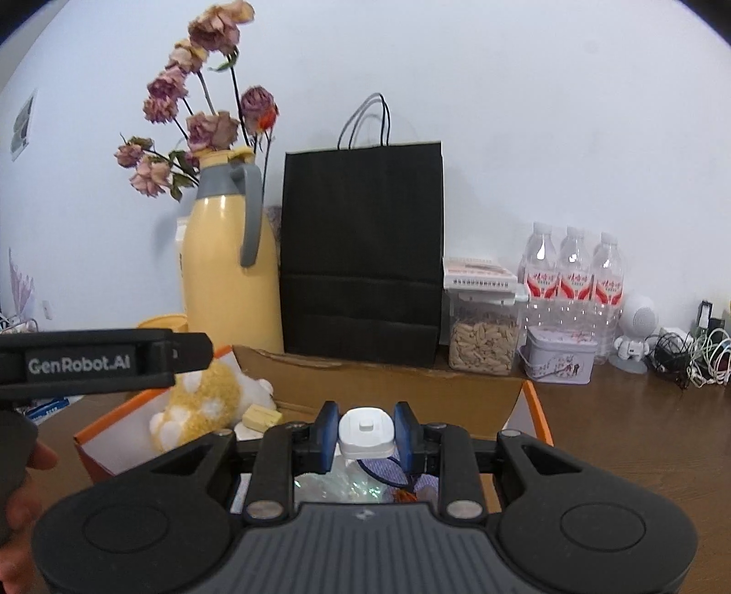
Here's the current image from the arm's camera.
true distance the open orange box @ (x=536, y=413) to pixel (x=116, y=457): 0.342 metres
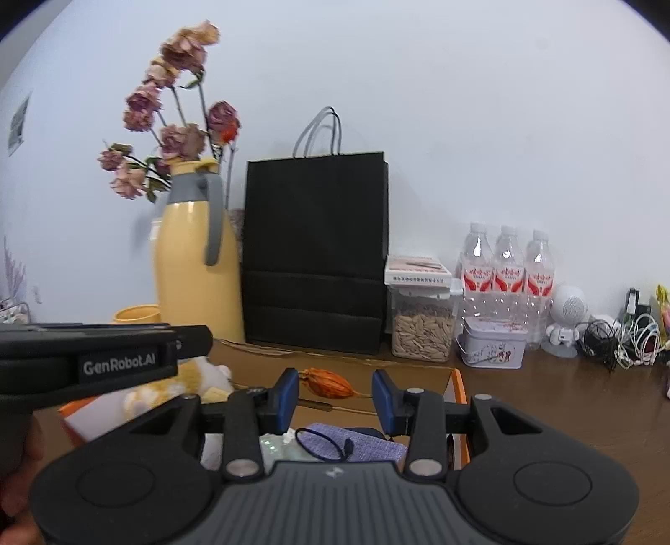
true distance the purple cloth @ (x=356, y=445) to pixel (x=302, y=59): 0.704 metres
